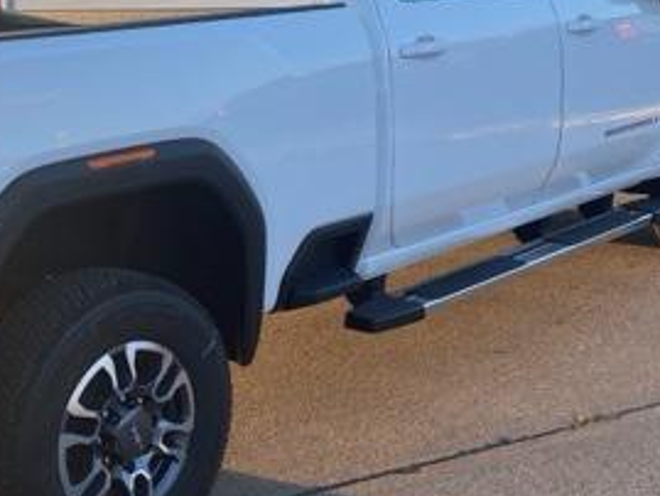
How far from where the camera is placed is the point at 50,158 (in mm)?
3051

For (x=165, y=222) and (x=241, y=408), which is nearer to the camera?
(x=165, y=222)

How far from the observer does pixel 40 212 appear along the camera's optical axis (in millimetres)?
3042

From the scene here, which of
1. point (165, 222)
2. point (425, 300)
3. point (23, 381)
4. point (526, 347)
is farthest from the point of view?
point (526, 347)

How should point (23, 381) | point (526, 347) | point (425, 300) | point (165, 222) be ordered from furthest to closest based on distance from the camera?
point (526, 347) > point (425, 300) > point (165, 222) > point (23, 381)

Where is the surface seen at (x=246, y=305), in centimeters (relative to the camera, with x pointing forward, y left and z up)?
(377, 25, -17)

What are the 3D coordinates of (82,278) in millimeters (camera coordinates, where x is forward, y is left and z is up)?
(3311, 656, -82)

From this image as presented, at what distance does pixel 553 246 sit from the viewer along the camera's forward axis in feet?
17.6

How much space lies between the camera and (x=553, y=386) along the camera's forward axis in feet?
16.3

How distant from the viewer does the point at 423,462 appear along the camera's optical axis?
14.0ft

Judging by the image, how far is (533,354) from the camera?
210 inches

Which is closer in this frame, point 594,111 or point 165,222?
point 165,222

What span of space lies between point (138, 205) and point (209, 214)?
216 mm

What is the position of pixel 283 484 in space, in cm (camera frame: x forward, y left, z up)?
(413, 15, -77)

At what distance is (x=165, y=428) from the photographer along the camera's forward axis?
3.53 metres

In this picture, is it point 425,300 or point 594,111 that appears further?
point 594,111

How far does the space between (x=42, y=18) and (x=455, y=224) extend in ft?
6.01

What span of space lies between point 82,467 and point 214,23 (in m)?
1.28

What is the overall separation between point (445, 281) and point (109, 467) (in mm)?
1790

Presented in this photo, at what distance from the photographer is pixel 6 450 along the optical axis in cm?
308

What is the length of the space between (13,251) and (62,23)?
1864 millimetres

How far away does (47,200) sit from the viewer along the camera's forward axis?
305cm

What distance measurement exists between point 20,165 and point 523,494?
195 cm
